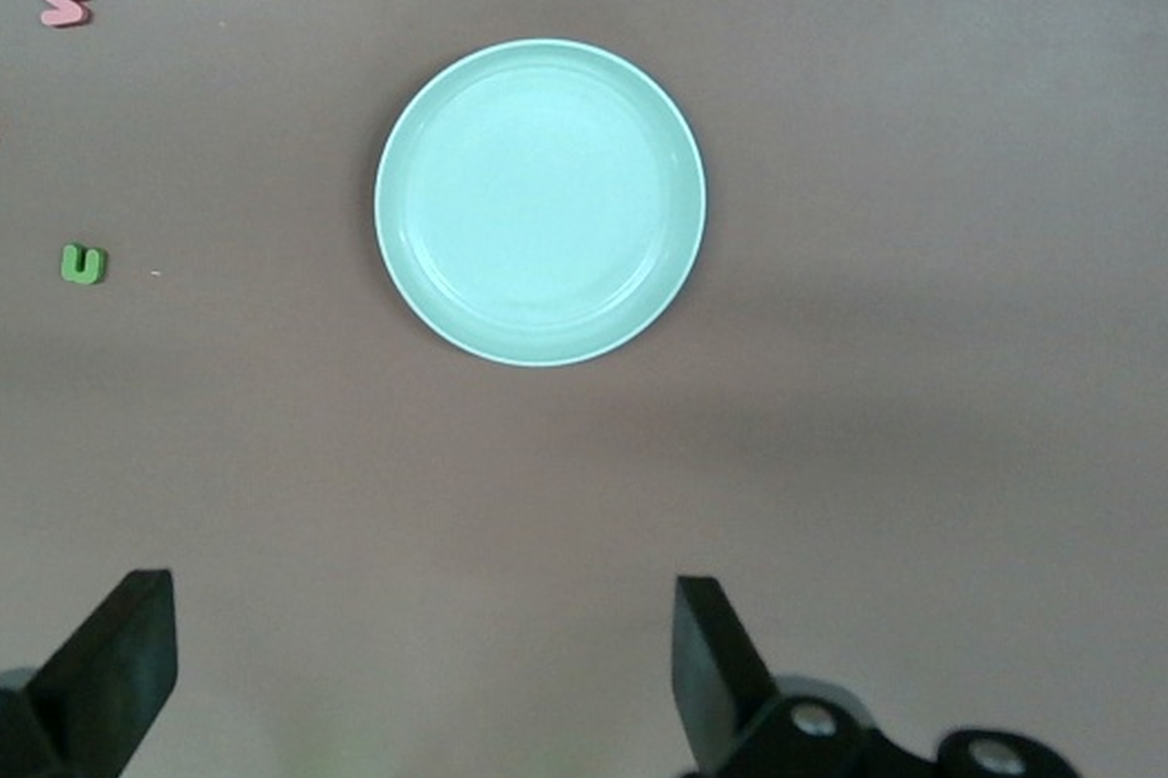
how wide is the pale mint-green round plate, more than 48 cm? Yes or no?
no
